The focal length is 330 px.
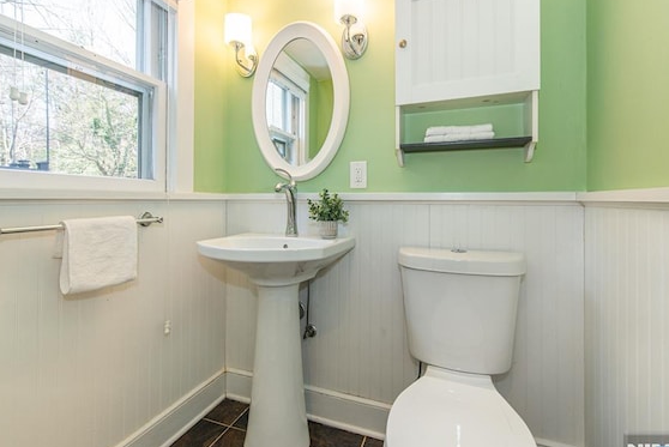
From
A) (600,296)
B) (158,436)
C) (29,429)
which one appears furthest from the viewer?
(158,436)

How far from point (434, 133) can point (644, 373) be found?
900 mm

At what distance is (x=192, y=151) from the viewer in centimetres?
149

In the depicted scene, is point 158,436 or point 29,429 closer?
point 29,429

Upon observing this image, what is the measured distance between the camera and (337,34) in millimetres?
1466

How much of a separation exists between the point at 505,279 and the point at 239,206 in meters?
1.23

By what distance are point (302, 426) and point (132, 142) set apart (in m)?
1.35

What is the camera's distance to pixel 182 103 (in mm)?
1422

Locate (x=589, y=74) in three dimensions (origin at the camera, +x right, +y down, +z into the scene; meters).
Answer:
(0.88, -0.52, 1.18)

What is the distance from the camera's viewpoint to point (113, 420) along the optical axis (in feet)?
3.76

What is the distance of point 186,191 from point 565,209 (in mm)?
1533

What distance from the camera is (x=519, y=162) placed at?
1264 mm

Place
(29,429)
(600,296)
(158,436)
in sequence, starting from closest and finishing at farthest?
(29,429) → (600,296) → (158,436)

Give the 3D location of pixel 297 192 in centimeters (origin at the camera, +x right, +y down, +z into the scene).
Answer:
(-18, -15, 156)

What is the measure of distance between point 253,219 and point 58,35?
101cm

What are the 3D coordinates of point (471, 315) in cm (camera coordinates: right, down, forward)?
(45, 31, 113)

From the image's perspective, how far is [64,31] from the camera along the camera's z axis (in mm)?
985

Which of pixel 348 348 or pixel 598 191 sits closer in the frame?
pixel 598 191

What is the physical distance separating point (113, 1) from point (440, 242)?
1572 mm

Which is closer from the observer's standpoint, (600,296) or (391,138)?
(600,296)

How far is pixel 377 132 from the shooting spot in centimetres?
144

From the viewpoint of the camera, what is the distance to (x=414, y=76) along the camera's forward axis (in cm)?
128

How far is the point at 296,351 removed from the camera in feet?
4.38
